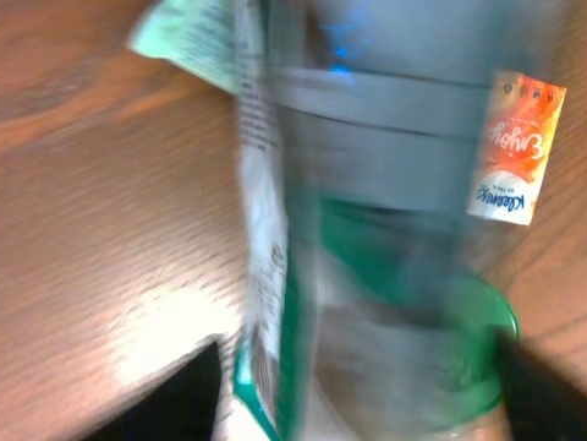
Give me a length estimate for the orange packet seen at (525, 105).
0.070 m
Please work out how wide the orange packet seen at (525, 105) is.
0.036 m
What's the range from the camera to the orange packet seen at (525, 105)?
0.192 m
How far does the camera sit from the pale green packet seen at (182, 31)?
0.159 m
